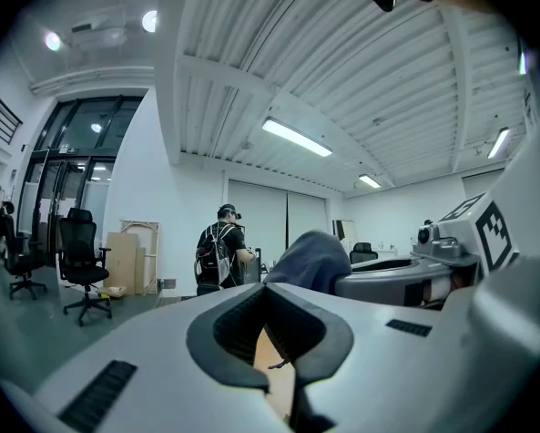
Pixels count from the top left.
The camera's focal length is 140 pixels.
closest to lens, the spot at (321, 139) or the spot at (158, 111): The spot at (158, 111)
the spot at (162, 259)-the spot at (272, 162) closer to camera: The spot at (162, 259)
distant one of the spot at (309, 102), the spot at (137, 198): The spot at (137, 198)
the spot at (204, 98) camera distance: 1.42 m
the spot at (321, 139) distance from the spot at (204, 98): 2.07 m
